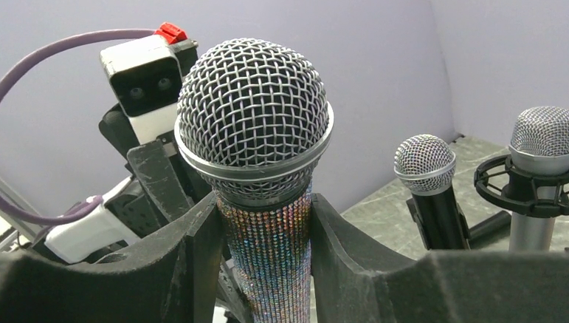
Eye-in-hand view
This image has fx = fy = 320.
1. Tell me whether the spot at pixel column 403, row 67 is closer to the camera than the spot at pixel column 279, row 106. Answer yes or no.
No.
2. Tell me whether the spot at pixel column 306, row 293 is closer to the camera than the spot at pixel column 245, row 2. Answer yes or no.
Yes.
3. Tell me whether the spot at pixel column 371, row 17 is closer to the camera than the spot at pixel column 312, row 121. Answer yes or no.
No.
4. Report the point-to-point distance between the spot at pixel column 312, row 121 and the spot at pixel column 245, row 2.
0.639 m.
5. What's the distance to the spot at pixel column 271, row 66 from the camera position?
0.088 m.
